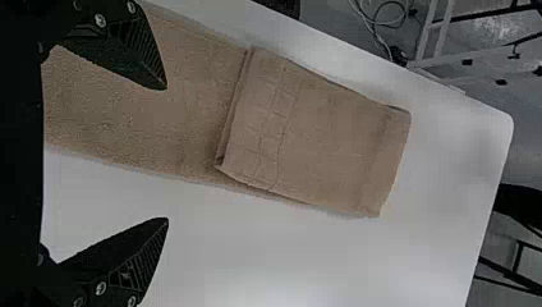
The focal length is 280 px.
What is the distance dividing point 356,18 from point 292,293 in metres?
1.330

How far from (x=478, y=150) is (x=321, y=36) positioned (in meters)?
0.417

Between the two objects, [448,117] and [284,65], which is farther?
[448,117]

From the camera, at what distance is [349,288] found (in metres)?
0.464

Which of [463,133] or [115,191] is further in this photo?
[463,133]

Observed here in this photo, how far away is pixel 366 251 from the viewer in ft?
1.529

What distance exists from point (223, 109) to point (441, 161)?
41.8 cm

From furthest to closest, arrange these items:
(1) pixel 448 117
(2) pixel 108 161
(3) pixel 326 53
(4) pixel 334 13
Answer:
(4) pixel 334 13 > (1) pixel 448 117 > (3) pixel 326 53 > (2) pixel 108 161

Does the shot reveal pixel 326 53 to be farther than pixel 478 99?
No

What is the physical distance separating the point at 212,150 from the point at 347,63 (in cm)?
22.6

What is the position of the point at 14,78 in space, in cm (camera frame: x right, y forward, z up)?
(-8.3, 8.7, 2.3)

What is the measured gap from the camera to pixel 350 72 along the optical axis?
0.400 m

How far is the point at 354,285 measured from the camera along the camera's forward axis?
46.9cm

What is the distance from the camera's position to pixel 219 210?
352mm

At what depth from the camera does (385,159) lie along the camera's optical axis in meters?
0.416

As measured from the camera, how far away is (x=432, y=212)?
52.1 cm

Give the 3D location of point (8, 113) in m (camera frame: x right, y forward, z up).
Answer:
(-0.083, 0.086, 0.012)

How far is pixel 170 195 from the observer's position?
1.065 ft

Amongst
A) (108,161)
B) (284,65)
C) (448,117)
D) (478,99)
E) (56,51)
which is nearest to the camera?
(56,51)

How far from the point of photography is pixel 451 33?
1659mm

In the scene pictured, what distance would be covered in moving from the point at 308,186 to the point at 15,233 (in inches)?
12.49

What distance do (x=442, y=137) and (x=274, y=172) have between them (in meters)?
0.346

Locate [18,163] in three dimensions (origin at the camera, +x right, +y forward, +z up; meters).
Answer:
(-0.082, 0.088, -0.003)
